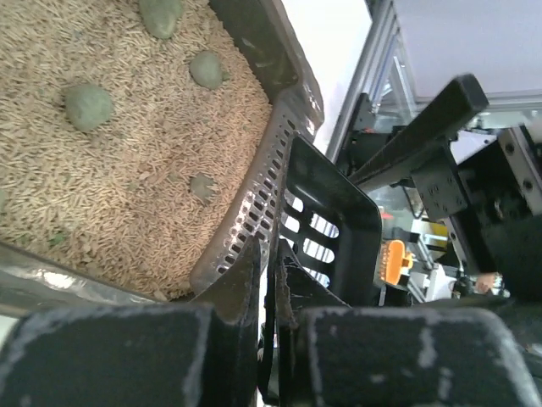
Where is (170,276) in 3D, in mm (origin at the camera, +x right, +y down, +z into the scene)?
(-83, 58, 264)

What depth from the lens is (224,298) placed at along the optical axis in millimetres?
81

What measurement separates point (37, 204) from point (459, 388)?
0.22 meters

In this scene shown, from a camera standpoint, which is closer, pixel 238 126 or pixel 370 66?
pixel 238 126

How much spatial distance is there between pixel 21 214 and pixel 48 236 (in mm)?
22

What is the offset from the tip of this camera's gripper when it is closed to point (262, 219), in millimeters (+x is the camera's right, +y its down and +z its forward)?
(-7, -6, 130)

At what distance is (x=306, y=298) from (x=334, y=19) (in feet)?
1.59

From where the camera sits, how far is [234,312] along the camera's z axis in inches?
2.75

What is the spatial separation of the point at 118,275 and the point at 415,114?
75.2 centimetres

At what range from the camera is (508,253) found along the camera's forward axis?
7.09 inches

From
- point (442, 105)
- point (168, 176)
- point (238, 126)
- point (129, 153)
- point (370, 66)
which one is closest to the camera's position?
point (442, 105)

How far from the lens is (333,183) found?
0.20 m

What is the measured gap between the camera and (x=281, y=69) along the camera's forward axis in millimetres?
291

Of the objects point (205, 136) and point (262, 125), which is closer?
point (205, 136)

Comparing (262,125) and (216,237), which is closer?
(216,237)

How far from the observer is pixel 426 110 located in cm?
18.9

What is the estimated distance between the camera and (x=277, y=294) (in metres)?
0.08

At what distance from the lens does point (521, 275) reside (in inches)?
6.83

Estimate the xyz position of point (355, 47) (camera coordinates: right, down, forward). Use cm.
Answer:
(13.2, -25.2, 52.8)

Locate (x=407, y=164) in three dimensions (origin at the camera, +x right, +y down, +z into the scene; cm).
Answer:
(8.7, -2.5, 21.3)

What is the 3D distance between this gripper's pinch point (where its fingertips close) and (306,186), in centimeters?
5.6

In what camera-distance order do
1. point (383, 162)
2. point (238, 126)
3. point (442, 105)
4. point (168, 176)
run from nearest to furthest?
point (442, 105) → point (383, 162) → point (168, 176) → point (238, 126)

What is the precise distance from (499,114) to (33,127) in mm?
786

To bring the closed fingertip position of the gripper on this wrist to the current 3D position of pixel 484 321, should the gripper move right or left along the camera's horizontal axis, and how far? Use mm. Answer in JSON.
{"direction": "right", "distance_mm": 24}

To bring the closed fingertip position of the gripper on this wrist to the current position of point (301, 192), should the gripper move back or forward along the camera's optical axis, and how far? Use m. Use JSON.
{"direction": "forward", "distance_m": 0.041}

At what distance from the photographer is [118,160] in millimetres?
232

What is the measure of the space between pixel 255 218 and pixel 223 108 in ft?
0.33
